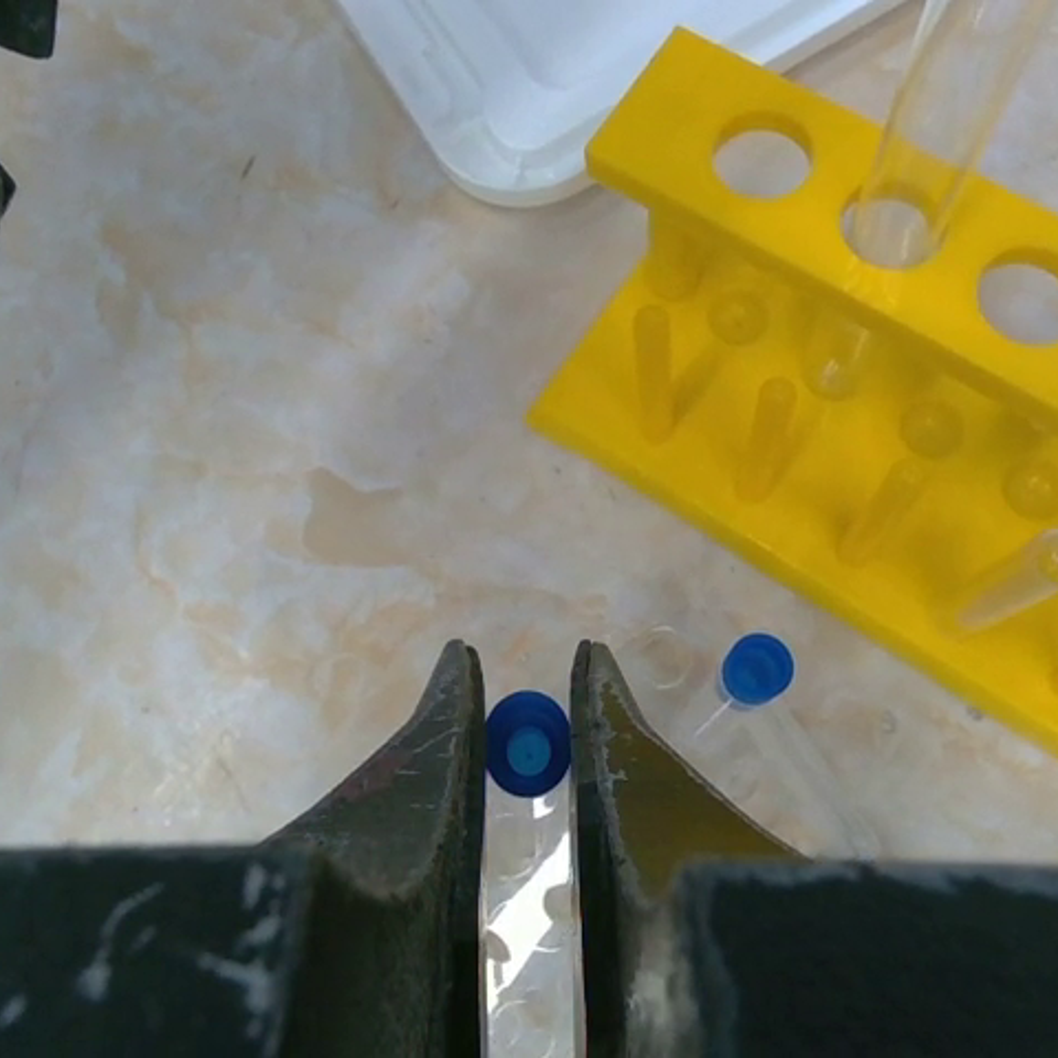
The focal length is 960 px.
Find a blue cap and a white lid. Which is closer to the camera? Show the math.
Blue cap: pixel (757, 662), depth ≈ 18.3 cm
White lid: pixel (510, 71), depth ≈ 31.5 cm
Compare the depths: 18.3 < 31.5
Closer: blue cap
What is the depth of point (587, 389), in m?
0.28
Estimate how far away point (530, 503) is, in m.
0.29
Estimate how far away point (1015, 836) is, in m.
0.25
